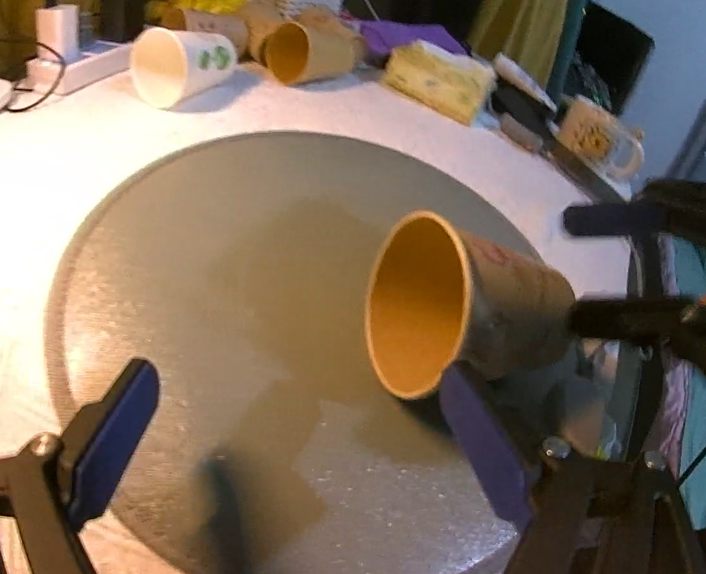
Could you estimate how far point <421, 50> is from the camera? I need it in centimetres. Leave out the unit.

37.7

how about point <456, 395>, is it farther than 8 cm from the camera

Yep.

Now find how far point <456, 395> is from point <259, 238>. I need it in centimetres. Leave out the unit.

13.9

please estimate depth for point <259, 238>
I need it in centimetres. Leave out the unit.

20.7

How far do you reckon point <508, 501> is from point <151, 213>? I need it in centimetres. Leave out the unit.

21.1

